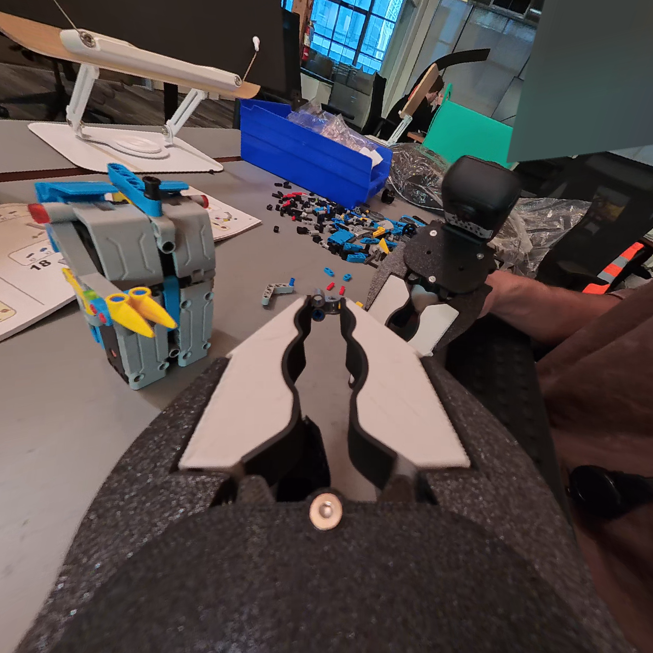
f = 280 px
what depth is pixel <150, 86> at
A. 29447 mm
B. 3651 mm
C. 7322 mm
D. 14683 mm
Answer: B
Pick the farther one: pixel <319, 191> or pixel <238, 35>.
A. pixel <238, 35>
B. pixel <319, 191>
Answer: B
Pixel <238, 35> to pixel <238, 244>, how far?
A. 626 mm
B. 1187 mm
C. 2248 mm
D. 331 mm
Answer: D
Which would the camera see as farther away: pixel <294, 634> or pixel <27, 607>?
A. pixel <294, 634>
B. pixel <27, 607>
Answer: B
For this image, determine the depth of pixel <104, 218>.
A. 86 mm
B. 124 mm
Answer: B
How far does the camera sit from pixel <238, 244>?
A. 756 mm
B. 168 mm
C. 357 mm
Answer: C
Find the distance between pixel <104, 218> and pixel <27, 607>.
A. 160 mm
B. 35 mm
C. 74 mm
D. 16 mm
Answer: A
